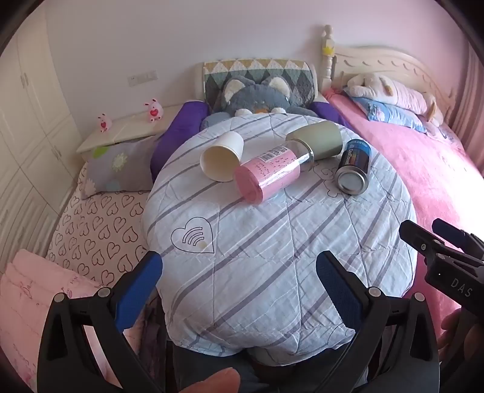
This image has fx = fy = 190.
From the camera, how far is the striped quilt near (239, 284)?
217 millimeters
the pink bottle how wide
60 millimeters
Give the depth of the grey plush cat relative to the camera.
877 millimeters
